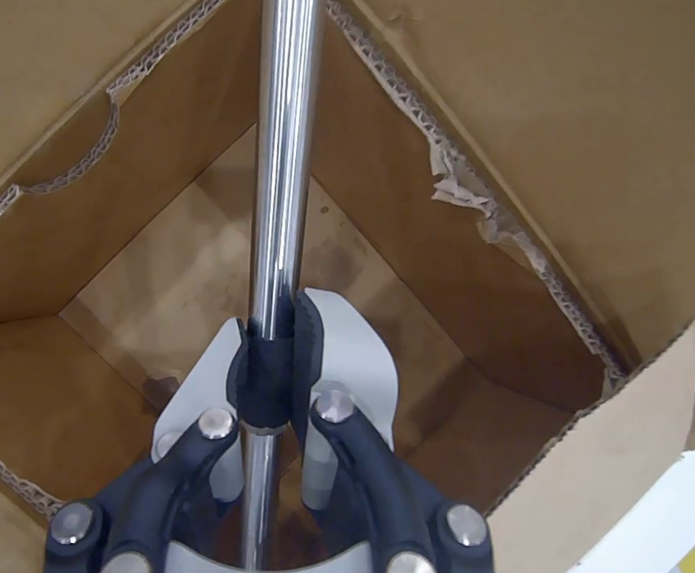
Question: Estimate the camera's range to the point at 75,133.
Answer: 0.140 m

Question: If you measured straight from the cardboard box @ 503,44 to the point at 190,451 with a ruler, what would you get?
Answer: 0.168 m

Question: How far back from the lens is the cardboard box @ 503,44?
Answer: 0.148 m

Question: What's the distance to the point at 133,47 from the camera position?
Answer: 0.137 m

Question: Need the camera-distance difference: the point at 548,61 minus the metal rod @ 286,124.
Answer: 0.042 m

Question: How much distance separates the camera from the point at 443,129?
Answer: 0.179 m

